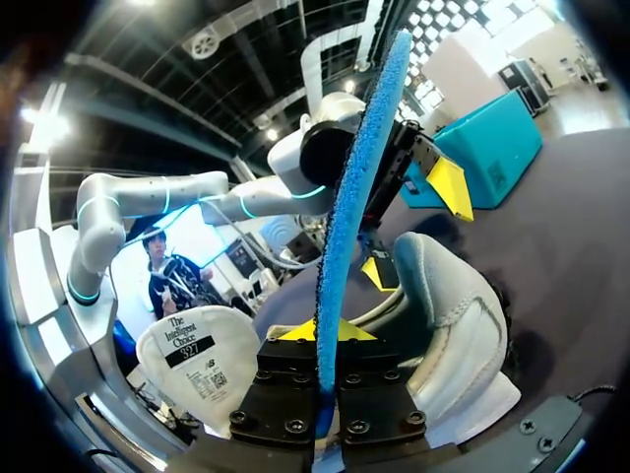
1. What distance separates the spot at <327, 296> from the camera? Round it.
The depth is 6 cm.
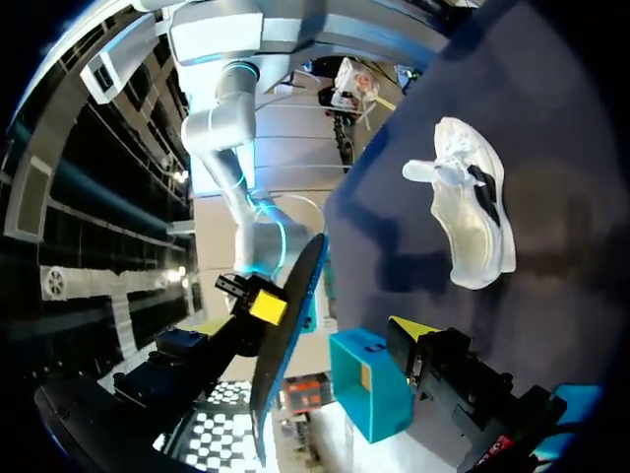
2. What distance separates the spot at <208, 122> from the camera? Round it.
The depth is 38 cm.
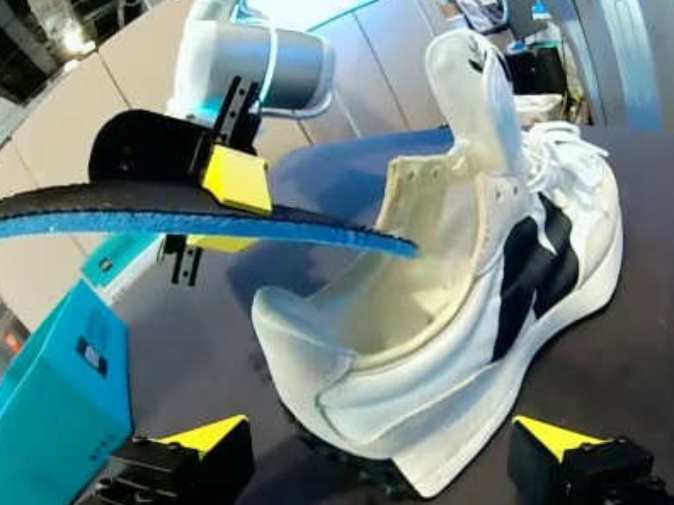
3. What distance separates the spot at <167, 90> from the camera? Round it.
The depth is 180 cm.
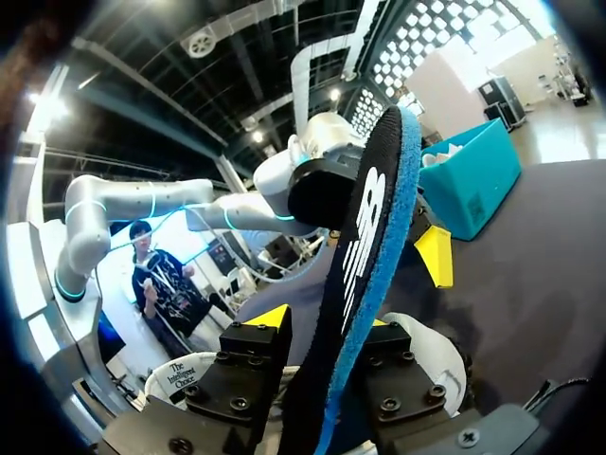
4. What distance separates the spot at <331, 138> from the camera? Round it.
The depth is 26 cm.
